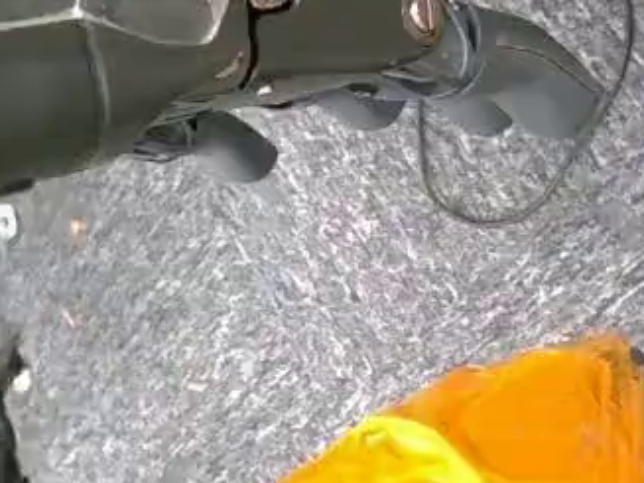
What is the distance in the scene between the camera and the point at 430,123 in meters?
0.72

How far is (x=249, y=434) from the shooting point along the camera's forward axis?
871mm

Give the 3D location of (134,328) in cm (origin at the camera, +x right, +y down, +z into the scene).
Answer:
(-21.4, 10.2, 98.5)

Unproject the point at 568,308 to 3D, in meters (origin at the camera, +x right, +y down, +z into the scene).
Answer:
(0.189, 0.052, 0.634)

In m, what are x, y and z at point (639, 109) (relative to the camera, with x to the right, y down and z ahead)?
(0.225, -0.093, 0.596)

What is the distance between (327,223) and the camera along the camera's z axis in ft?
2.60

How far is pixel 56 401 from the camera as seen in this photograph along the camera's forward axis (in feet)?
3.61

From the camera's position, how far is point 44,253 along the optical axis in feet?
3.61

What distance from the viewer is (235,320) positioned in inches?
34.52

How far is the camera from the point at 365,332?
2.515 ft

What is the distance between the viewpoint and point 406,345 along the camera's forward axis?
2.411 feet

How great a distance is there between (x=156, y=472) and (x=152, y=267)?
238mm

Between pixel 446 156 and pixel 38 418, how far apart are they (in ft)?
2.33

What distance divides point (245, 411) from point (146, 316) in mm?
178

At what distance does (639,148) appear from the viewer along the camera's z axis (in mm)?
596

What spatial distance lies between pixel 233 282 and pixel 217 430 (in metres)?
0.16
